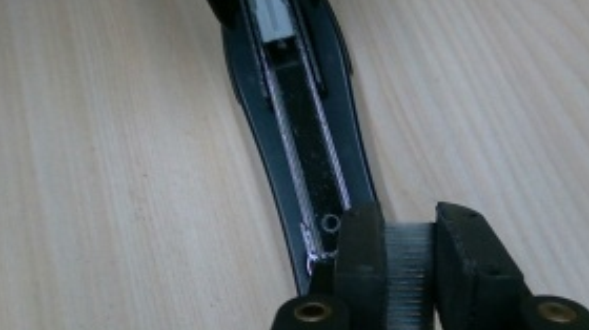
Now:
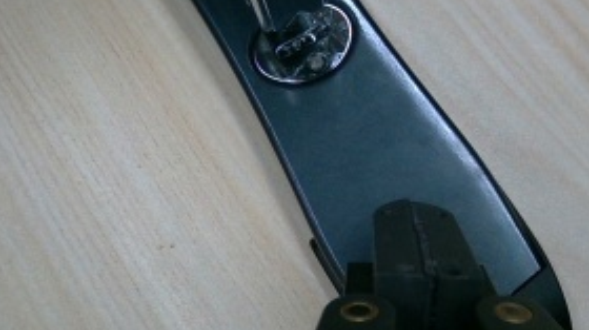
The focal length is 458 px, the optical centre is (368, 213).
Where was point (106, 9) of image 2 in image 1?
[218, 184]
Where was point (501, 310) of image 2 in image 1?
on the gripper
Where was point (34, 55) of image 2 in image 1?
[163, 206]
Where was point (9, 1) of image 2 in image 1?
[157, 162]
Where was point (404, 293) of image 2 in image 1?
on the gripper
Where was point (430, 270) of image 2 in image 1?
on the gripper
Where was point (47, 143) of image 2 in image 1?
[155, 272]
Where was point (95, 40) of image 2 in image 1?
[205, 205]
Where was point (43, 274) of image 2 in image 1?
out of view
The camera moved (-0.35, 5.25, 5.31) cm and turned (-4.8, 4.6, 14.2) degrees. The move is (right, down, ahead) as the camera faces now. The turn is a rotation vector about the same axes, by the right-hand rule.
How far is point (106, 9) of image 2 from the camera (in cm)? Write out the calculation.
Match in image 1: (218, 184)
Lens distortion: small
Without the rotation = (218, 184) rotated by (4.8, -4.6, -14.2) degrees = (168, 188)
Disparity in y = 188 − 9 = 179 px
Pixels from centre = 188 − 213 = -25 px
Depth = (focal length × move down − pixels from centre × move ahead) ÷ disparity = (458 × 5.25 − (-25) × 5.31) ÷ 179 = (2404.5 − (-132.75)) ÷ 179 = 2537.25 ÷ 179 = 14.2 cm
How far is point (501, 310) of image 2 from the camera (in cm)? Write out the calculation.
Match in image 1: it moves with the camera, so can't triangulate
Depth by eye ≈ 7.1 cm
